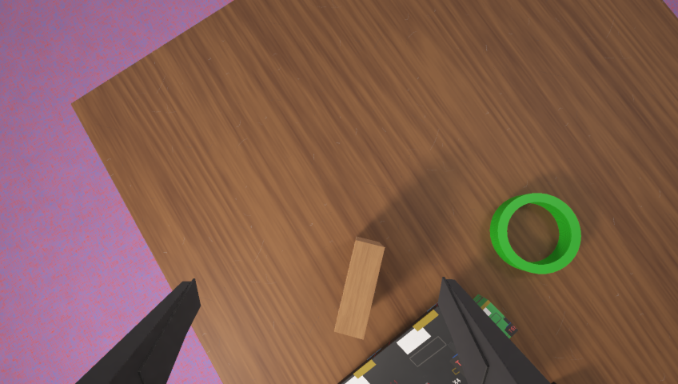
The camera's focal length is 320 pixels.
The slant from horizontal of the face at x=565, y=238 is 90°.
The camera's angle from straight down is 6°.
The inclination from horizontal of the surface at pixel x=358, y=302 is 0°.
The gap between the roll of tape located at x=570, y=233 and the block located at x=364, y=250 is 14.4 centimetres.
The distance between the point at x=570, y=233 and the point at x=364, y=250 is 26.0 centimetres.
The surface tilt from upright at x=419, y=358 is 73°.
